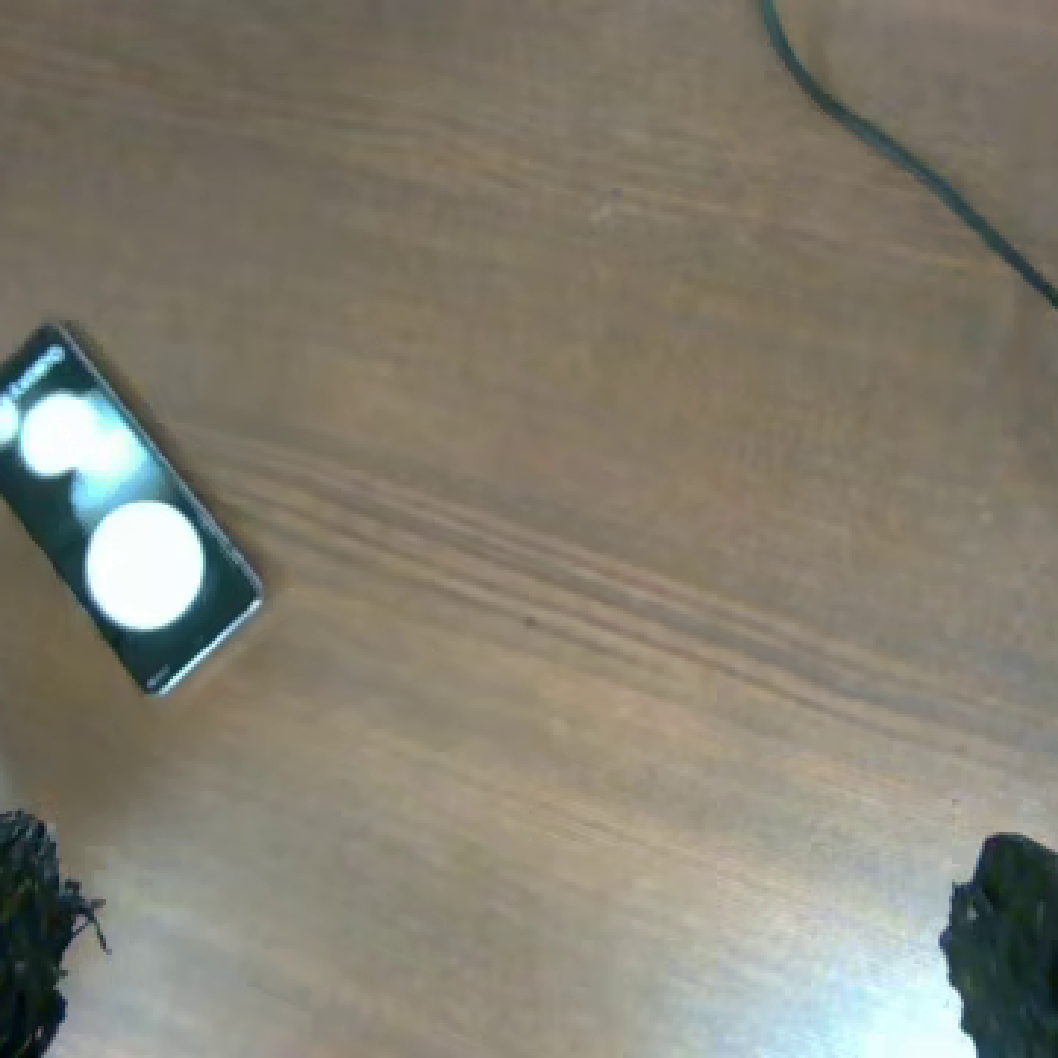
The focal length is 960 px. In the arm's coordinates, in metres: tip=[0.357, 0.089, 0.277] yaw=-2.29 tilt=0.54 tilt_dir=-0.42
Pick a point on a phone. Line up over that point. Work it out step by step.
Phone: pixel (148, 559)
Going straight down, the gripper lands at: (650, 678)
Gap right in the image: about -0.217 m
Gap up in the image: about 0.048 m
Image right, in the arm's axes = (cos(yaw), sin(yaw)) = (cos(-2.29), sin(-2.29)) = (-0.659, -0.752)
Image up, in the arm's axes = (-sin(yaw), cos(yaw)) = (0.752, -0.659)
Move = gap right * image right + gap up * image up = -0.217 * (-0.659, -0.752) + 0.048 * (0.752, -0.659) = (0.179, 0.132) m
Target = tip + move = (0.357, 0.089) + (0.179, 0.132) = (0.536, 0.221) m
Distance to move = sqrt(0.179^2 + 0.132^2) = 0.222 m
Lined up before moving (within 0.02 m)? 0.222 >= 0.02, so no
